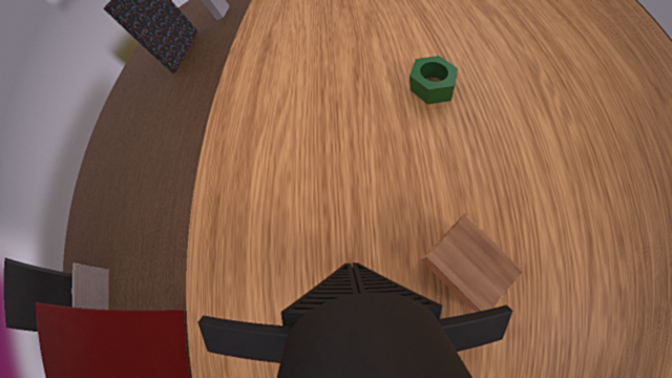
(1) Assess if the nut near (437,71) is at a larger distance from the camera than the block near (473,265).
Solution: Yes.
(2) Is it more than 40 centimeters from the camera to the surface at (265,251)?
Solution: No.
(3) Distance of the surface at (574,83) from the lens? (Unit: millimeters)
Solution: Approximately 157 millimeters.
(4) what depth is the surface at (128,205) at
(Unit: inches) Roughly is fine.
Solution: Approximately 61 inches.
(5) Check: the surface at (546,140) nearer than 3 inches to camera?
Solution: No.
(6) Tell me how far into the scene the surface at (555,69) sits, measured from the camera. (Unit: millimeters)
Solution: Approximately 168 millimeters.
